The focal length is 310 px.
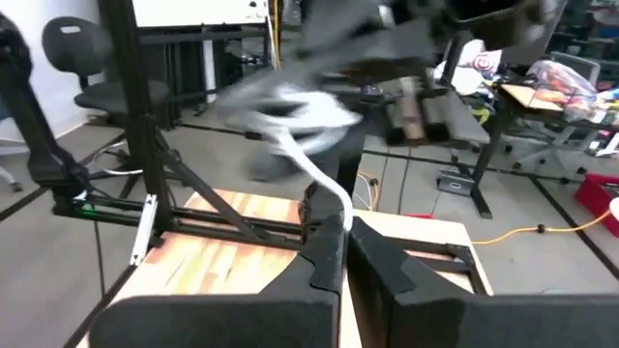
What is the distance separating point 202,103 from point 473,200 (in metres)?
2.721

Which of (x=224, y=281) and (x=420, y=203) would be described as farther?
(x=420, y=203)

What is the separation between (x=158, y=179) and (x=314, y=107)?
0.644m

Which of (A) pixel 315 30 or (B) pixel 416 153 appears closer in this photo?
(A) pixel 315 30

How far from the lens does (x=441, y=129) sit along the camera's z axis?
0.718ft

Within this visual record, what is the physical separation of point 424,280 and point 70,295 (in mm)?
1828

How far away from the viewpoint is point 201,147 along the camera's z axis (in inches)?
104.82

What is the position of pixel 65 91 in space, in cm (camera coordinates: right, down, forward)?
(-203.2, -67.9, 250.7)

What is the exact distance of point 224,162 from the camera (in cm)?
248.5

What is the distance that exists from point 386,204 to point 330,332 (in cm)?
233.8

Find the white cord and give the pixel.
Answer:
(345, 214)

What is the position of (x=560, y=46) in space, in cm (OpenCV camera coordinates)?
(248.4, -130.0, 313.3)

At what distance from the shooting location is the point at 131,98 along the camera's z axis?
575 mm

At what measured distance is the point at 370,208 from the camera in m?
2.208

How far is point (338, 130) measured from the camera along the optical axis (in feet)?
0.438

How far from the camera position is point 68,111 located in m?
2.571

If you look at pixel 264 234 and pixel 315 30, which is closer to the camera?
pixel 315 30

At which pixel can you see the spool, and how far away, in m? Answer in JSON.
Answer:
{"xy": [289, 106], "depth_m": 0.123}

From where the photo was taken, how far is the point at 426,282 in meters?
0.061
